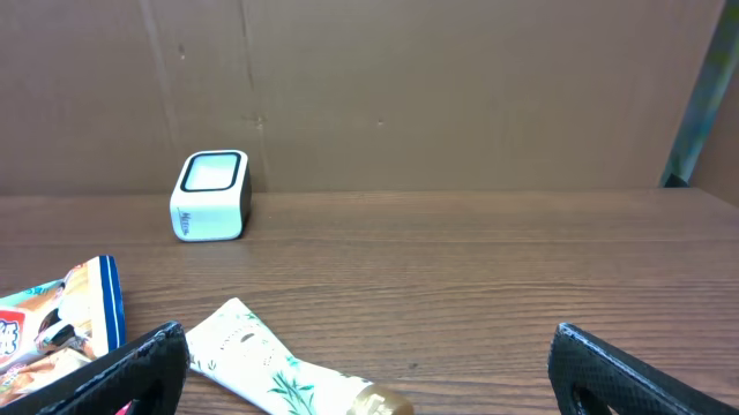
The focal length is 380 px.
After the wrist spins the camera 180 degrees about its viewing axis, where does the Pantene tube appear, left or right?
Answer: right
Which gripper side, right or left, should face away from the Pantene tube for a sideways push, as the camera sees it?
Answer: right
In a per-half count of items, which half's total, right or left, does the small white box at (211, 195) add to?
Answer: left
